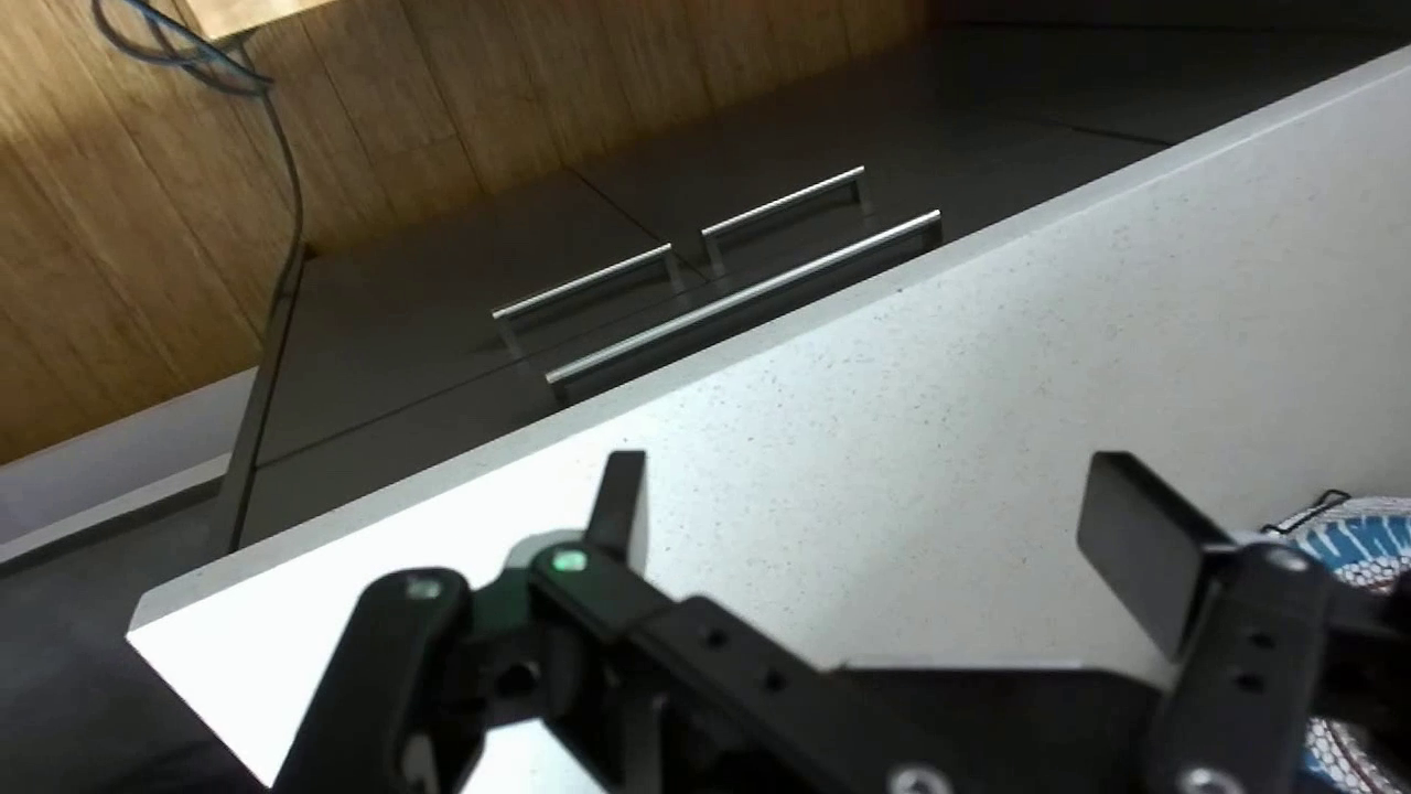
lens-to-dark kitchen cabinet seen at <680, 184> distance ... 994 mm.
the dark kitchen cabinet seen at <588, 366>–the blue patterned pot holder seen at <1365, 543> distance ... 851 mm.
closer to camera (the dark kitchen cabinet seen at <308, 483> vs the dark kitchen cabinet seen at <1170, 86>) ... The dark kitchen cabinet seen at <308, 483>.
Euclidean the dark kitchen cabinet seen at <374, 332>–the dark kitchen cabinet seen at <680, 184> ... 399 mm.
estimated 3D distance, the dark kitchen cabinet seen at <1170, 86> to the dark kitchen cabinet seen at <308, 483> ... 849 mm.
